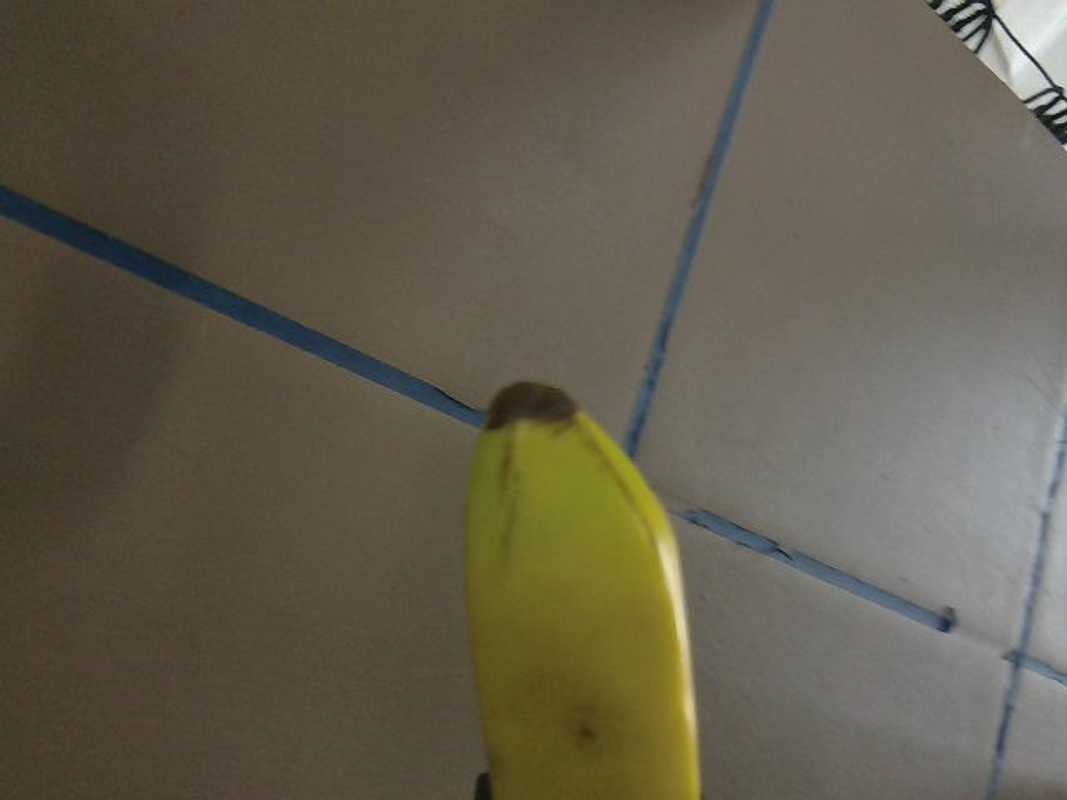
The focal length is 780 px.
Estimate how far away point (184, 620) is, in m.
0.32
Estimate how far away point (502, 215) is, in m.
0.39
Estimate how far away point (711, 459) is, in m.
0.45
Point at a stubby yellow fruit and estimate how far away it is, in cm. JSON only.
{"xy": [576, 604], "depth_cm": 12.6}
